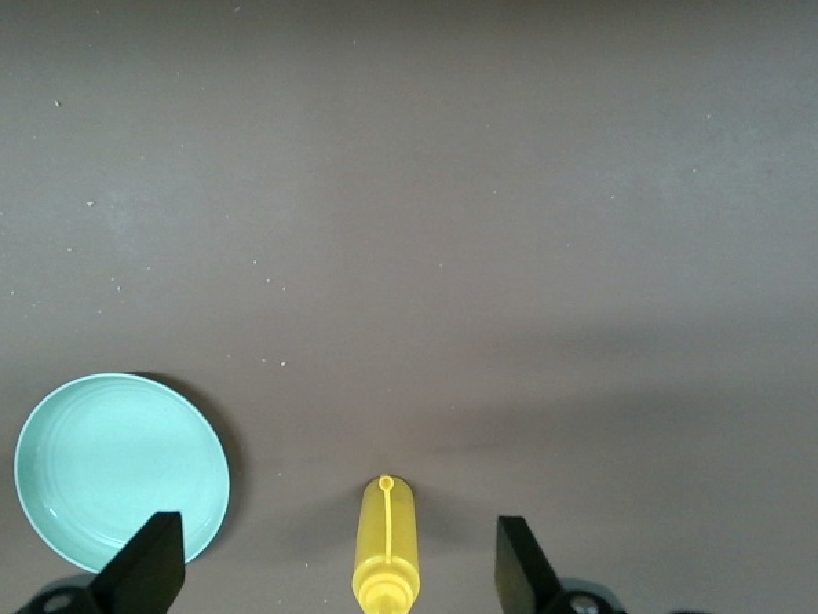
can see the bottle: yes
